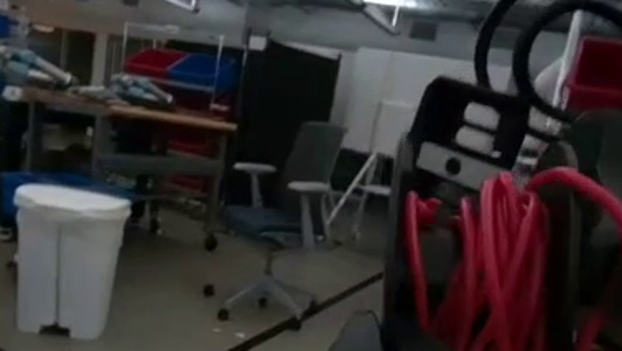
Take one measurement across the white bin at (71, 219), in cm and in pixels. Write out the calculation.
True size ~ 38.0 cm
Opposite edges: (19, 256), (113, 268)
Size in pixels = sqrt((113 - 19)**2 + (268 - 256)**2) = 95 px
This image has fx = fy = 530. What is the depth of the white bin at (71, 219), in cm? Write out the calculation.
Depth = focal length * true size / size in pixels = 530 * 38.0 / 95 = 212.0 cm
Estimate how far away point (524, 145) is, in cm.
18.2
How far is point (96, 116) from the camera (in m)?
3.161
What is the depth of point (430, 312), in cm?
11.0
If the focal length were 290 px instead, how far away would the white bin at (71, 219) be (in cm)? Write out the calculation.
Depth = focal length * true size / size in pixels = 290 * 38.0 / 95 = 116.0 cm
